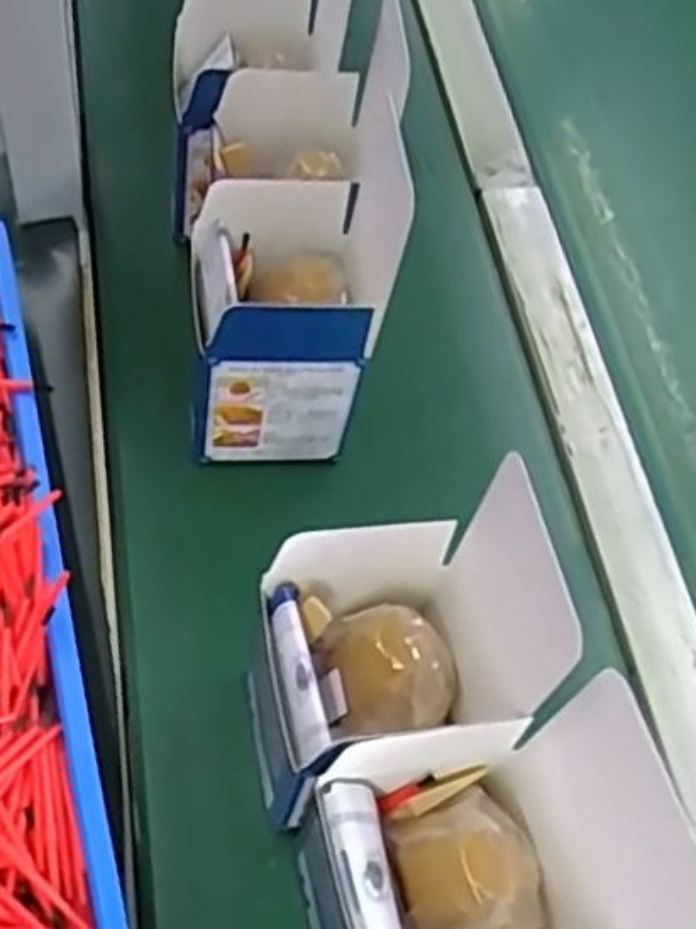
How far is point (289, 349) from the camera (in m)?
0.51
